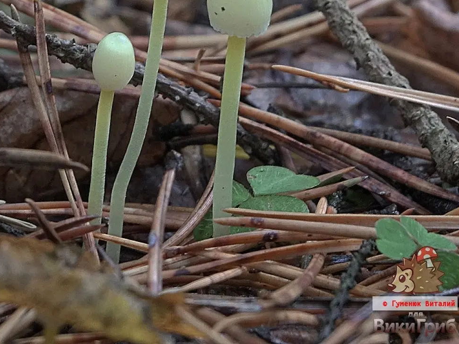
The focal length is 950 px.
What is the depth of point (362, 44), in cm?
16.2
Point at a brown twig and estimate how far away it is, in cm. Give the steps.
Pixel: (159, 231)
Edge pixels: (151, 291), (171, 162)
Apparent size = sqrt((171 - 151)**2 + (291 - 162)**2) = 131 px
True size ~ 1.8 cm
Depth = focal length * true size / apparent size = 950 * 1.8 / 131 = 13.1 cm
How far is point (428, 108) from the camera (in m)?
0.155
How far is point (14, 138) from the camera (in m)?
0.155
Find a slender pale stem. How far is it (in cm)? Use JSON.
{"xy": [141, 112], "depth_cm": 13.8}
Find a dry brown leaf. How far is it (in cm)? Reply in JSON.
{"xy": [27, 132], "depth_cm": 15.5}
